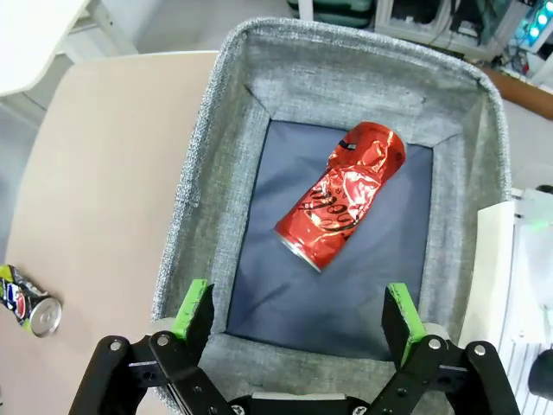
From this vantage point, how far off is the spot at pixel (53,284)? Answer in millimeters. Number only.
275

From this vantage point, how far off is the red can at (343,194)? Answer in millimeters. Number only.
255

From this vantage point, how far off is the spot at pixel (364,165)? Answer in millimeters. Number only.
256

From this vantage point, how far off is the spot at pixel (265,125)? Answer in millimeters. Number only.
301

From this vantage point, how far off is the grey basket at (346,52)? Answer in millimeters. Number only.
220

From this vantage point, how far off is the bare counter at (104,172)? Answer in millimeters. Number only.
312

